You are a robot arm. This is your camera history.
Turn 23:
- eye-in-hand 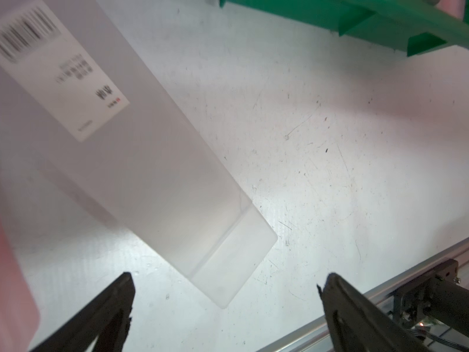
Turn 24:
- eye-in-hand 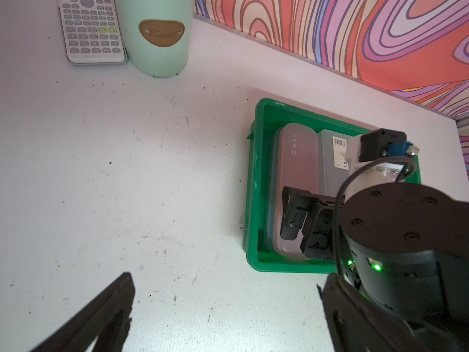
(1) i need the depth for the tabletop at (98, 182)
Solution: Its depth is about 0.271 metres.
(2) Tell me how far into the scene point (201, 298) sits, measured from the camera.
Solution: Depth: 0.287 metres.
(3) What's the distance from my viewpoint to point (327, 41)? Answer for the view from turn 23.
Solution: That's 0.201 metres.
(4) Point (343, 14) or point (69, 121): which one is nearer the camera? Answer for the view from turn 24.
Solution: Point (69, 121), by the look of it.
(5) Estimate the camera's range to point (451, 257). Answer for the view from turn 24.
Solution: Depth: 0.110 metres.
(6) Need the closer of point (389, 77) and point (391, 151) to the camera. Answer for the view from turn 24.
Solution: Point (391, 151) is closer to the camera.
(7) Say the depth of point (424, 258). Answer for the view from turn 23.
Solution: Point (424, 258) sits about 0.352 metres away.
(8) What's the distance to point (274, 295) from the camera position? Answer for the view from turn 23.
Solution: Approximately 0.206 metres.
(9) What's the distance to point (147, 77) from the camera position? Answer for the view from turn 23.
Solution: It's roughly 0.132 metres from the lens.
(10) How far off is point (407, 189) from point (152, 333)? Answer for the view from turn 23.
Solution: I get 0.366 metres.
